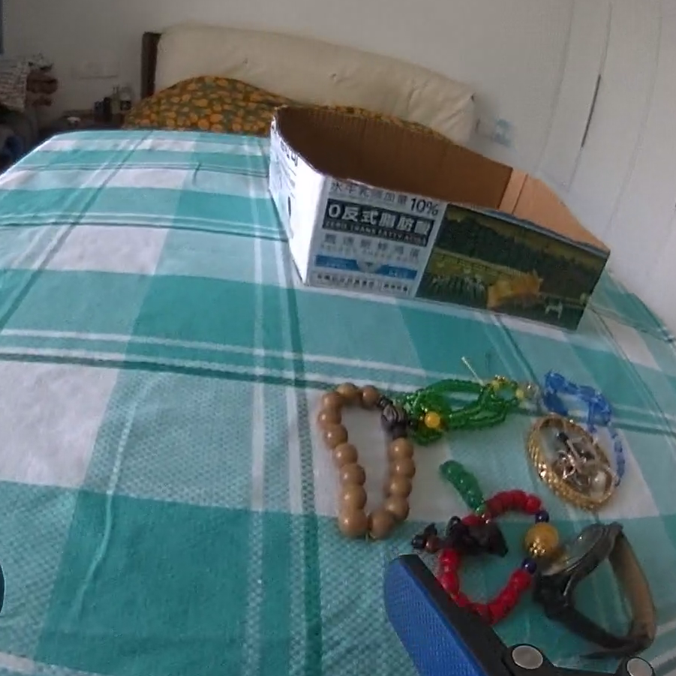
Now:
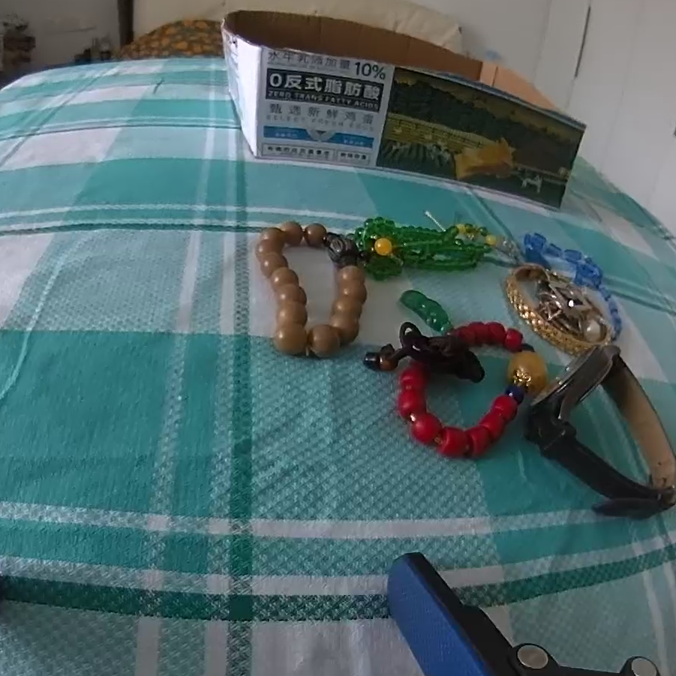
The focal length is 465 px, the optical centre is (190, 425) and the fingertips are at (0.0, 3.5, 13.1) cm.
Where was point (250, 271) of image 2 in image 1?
[312, 438]
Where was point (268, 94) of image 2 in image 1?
[325, 224]
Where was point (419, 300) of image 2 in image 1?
[458, 474]
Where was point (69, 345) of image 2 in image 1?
[154, 516]
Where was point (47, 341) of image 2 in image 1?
[131, 509]
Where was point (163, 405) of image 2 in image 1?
[246, 587]
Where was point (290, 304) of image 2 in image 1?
[352, 487]
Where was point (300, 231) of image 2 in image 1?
[356, 393]
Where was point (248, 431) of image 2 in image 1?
[318, 613]
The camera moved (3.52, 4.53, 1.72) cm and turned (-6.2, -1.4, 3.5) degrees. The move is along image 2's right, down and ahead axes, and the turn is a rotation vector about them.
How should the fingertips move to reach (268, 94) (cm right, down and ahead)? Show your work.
Same point in image 1: (325, 224)
Lens distortion: significant, but it mostly cancels in the depth
With the camera's turn undone = (325, 224) rotated by (6.2, 1.4, -3.5) degrees = (330, 150)
Disparity in x = 330 - 268 = 62 px
Pixels from centre = 330 - 190 = 140 px
Depth = (focal length × move right - pixels from centre × move ahead) / disparity = (465 × 3.52 - 140 × 1.72) / 62 = (1636.8 - 240.8) / 62 = 1396 / 62 = 22.5 cm
Right of the camera ≈ 4.7 cm
Down from the camera ≈ -20.0 cm
Offset = (right, down, depth) - fingertips = (4.7, -20.0, 22.5) - (0.0, 3.5, 13.1) = (4.7, -23.5, 9.4) cm
Would closing now pinch that exact spot? no
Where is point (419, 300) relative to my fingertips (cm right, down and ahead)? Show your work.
Same point in image 1: (458, 474)
Lens distortion: too large to triangulate
Depth ≈ 16.8 cm
Right of the camera ≈ 9.3 cm
Down from the camera ≈ -5.1 cm
Offset = (right, down, depth) - fingertips = (9.3, -5.1, 16.8) - (0.0, 3.5, 13.1) = (9.3, -8.6, 3.7) cm
Would closing now pinch that exact spot? no
